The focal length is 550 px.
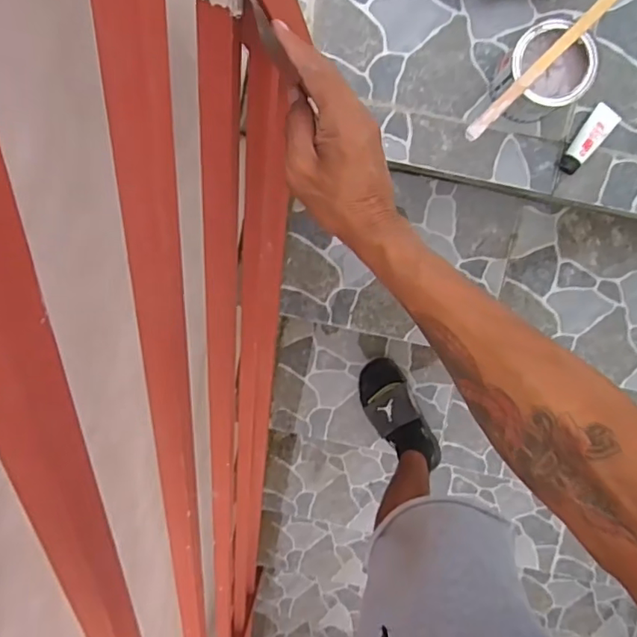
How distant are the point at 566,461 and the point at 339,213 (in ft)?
0.686

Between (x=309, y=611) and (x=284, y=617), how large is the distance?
104 millimetres

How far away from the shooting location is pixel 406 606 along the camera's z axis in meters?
0.584

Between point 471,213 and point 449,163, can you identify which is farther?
point 471,213

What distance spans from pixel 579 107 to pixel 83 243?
0.661m

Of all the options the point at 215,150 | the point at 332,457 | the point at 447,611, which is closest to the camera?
the point at 215,150

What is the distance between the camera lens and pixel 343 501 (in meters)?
1.452

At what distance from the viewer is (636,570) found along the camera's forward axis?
282 mm

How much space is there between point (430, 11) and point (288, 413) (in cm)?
83.5

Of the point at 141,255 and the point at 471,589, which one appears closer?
the point at 141,255

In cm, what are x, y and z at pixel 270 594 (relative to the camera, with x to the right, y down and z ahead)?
(-14.5, 86.1, 186.1)

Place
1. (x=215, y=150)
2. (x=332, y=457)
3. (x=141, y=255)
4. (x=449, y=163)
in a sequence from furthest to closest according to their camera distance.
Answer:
(x=332, y=457) → (x=449, y=163) → (x=215, y=150) → (x=141, y=255)

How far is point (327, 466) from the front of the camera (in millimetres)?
1440

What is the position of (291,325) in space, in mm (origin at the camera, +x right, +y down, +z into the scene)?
(-55, 10, 1204)

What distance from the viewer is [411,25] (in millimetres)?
736

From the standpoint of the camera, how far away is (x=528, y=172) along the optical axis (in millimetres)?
757

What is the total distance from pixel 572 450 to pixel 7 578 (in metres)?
0.414

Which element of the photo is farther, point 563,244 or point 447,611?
point 563,244

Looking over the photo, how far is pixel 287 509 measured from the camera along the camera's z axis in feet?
4.778

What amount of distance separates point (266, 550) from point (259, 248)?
4.008ft

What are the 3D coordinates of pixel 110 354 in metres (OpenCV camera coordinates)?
(-0.190, 0.031, 0.529)

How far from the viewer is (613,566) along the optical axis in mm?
304

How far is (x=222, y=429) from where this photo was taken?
0.702 meters
